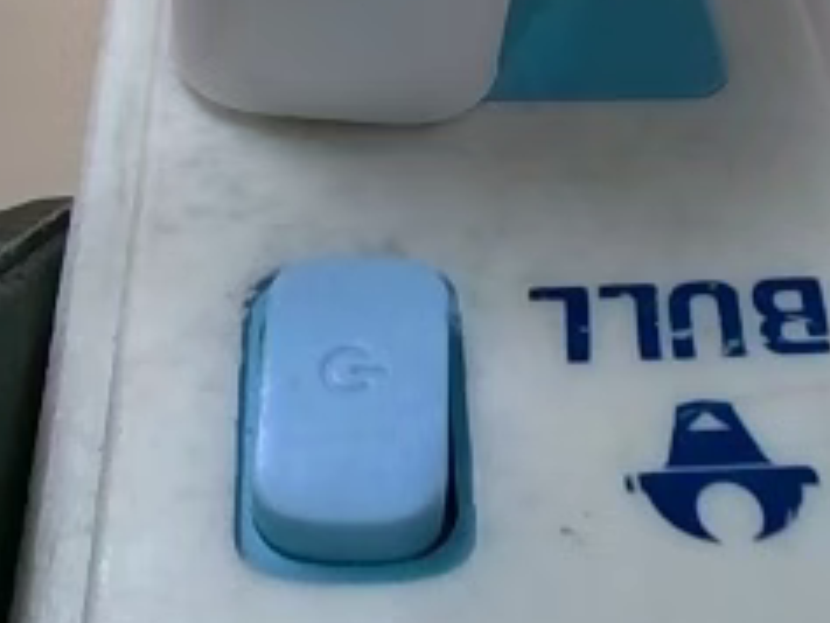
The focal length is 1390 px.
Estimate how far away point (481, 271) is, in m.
0.082
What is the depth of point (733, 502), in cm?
7.3
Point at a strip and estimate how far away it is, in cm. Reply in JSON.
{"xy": [499, 428], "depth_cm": 7.5}
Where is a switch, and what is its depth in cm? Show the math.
Position in the image: (348, 414)
Opposite edges: (350, 260), (350, 561)
Apparent span = 561 - 260 = 301 px
Physical span ≈ 1.7 cm
Depth = focal length · physical span / apparent span = 1390 · 1.7 / 301 = 7.9 cm
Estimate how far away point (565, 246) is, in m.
0.084
